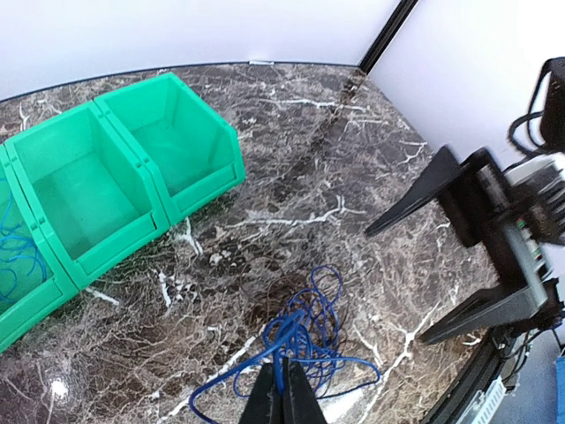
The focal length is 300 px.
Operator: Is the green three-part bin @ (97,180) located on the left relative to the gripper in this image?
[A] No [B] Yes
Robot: [B] Yes
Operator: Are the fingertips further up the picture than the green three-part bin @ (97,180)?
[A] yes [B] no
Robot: [B] no
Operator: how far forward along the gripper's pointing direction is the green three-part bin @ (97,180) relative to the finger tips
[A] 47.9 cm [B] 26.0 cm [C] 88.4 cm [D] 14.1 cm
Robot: [B] 26.0 cm
